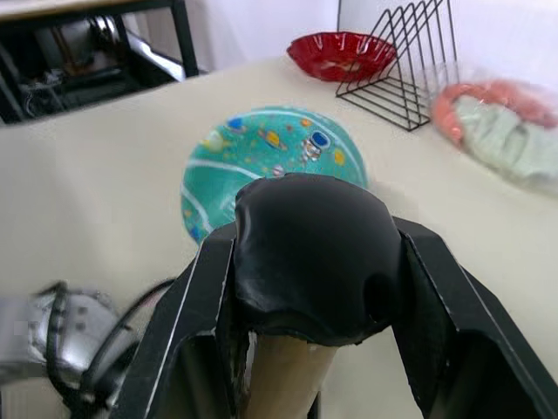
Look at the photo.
| distance from camera to the spot at (428,255) (inches) | 3 |
| 3D distance between the spot at (500,194) and the spot at (428,255) (inches) | 19 |
| est. distance the spot at (213,199) to the spot at (481,295) (inches) | 10 |
| range to the spot at (500,194) (inches) | 18 |
| distance from camera to the spot at (354,232) (inches) | 3 |
| estimated depth of the spot at (213,199) (inches) | 12 |
